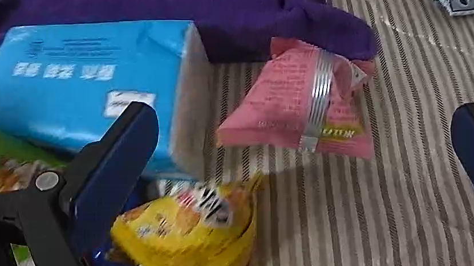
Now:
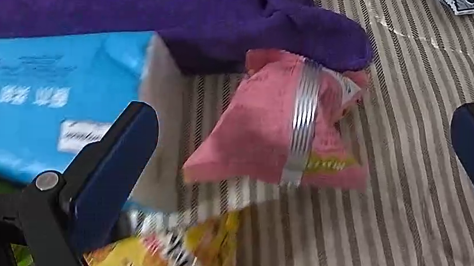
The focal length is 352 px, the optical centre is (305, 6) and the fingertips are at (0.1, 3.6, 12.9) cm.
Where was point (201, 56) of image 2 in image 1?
[228, 45]
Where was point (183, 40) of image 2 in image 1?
[214, 28]
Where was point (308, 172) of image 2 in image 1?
[322, 139]
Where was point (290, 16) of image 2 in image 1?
[307, 11]
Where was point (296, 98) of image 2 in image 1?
[314, 74]
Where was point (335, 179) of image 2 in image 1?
[345, 147]
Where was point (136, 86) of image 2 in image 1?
[177, 63]
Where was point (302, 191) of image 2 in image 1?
[315, 160]
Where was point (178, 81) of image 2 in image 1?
[207, 65]
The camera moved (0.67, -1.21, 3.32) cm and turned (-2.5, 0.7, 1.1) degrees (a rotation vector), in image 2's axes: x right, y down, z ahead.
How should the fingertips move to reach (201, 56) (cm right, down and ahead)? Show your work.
Match in image 1: (228, 45)
Lens distortion: small
Corrected for the turn = (228, 45) rotated by (2.5, -0.7, -1.1) degrees = (224, 31)
Disparity in y = 31 - 56 = -25 px
Pixels from centre = 31 - 6 = 25 px
Depth = (focal length * move down - pixels from centre * move ahead) / disparity = (352 * (-1.21) - 25 * 3.32) / (-25) = (-425.92 - 83) / (-25) = -508.92 / (-25) = 20.4 cm
Right of the camera ~ -6.3 cm
Down from the camera ~ 3.0 cm
Offset = (right, down, depth) - fingertips = (-6.3, 3.0, 20.4) - (0.1, 3.6, 12.9) = (-6.4, -0.6, 7.5) cm
If I closed now, would that point be between the fingertips? no
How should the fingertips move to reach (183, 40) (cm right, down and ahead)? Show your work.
Match in image 1: (214, 28)
Lens distortion: too large to triangulate
Depth by eye ~ 18.5 cm
Right of the camera ~ -6.8 cm
Down from the camera ~ 1.9 cm
Offset = (right, down, depth) - fingertips = (-6.8, 1.9, 18.5) - (0.1, 3.6, 12.9) = (-6.9, -1.7, 5.6) cm
If I closed now, would that point be between the fingertips? no
